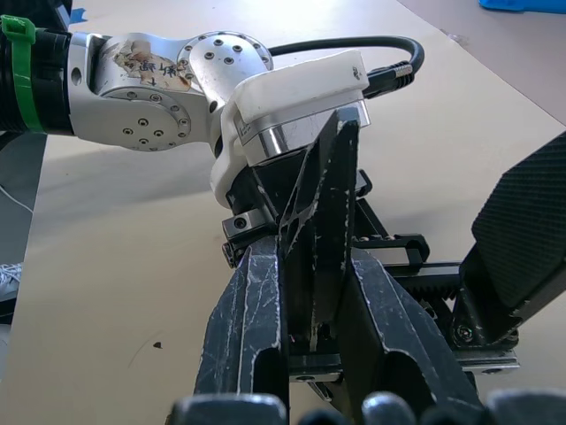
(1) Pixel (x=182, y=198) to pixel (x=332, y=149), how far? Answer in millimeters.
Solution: ~189 millimeters.
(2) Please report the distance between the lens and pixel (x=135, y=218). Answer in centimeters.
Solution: ~23.3 centimeters.
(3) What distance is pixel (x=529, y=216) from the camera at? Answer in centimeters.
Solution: ~8.4 centimeters.
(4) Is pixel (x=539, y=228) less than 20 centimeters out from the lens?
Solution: Yep.
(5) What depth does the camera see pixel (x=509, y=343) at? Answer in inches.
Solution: ~4.2 inches.
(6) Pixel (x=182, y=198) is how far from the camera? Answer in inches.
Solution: ~9.5 inches.
